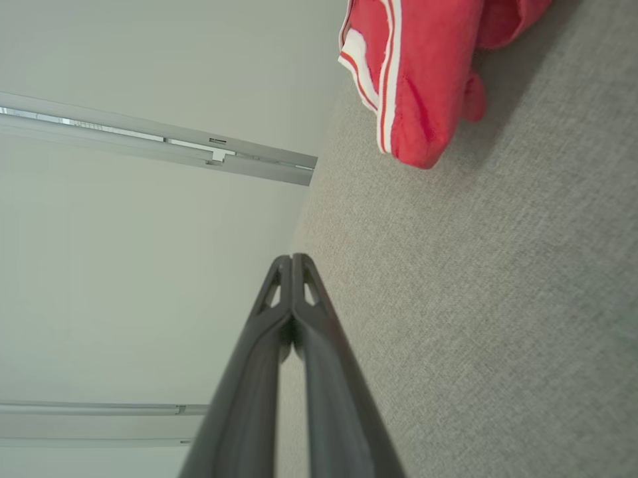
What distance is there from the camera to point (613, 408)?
0.374 feet

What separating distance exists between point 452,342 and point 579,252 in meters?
0.070

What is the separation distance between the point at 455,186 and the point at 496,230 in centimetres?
3.6

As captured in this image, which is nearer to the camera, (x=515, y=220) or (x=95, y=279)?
(x=515, y=220)

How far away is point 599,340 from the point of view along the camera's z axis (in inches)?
4.72

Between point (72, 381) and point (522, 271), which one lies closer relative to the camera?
point (522, 271)

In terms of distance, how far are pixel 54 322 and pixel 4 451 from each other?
738 mm

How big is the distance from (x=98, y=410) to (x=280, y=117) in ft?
3.663

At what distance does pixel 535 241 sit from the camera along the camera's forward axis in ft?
0.468

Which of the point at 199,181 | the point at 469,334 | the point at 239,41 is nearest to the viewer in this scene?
the point at 469,334

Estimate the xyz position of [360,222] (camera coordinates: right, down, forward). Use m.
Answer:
(0.033, -0.013, 0.268)

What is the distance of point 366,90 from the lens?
7.95 inches

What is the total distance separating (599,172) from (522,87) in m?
0.054

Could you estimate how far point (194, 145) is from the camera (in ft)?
2.062

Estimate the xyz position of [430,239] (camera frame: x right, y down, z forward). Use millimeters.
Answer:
(63, 0, 195)

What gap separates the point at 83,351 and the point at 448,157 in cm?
106.1

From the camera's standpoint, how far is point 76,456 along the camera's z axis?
105.4 centimetres

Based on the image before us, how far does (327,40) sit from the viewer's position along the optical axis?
0.588 meters

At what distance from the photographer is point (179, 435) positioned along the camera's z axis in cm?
115.9

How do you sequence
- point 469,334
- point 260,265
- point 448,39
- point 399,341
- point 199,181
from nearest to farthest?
1. point 448,39
2. point 469,334
3. point 399,341
4. point 199,181
5. point 260,265

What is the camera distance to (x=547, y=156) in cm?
14.2

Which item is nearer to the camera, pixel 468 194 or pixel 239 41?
pixel 468 194

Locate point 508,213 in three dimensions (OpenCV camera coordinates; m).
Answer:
(0.084, -0.011, 0.154)
